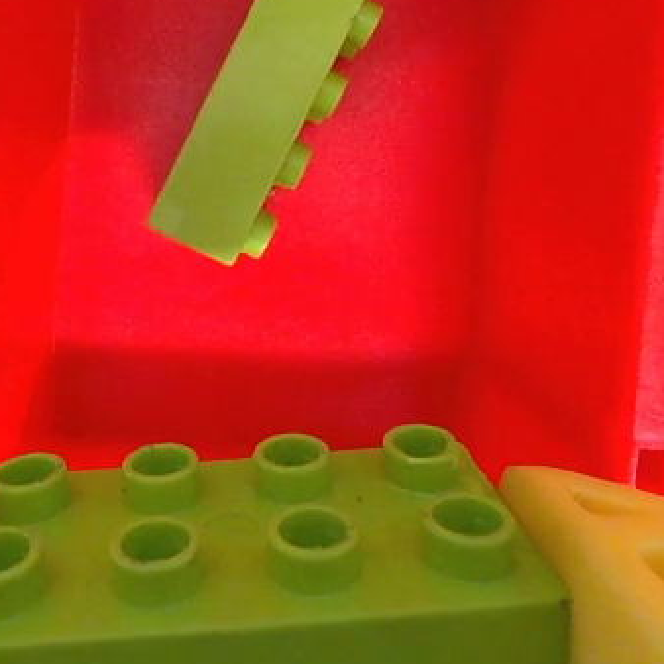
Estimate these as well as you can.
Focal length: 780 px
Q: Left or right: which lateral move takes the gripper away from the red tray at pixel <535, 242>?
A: left
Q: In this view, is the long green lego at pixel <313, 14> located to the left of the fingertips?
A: nope
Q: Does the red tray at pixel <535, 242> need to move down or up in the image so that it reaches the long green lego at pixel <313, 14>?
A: up
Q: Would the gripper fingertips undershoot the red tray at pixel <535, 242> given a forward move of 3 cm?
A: yep
